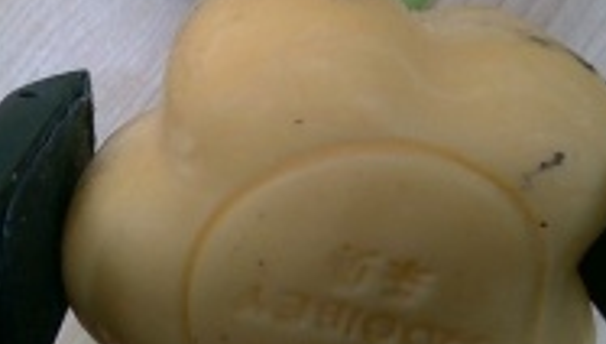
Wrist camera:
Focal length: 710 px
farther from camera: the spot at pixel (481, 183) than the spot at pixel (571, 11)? no
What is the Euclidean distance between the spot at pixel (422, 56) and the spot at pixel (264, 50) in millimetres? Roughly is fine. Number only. 15
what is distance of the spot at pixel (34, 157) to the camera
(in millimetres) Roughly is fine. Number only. 72
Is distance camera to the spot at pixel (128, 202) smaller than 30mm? no
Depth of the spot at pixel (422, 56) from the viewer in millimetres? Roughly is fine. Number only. 65
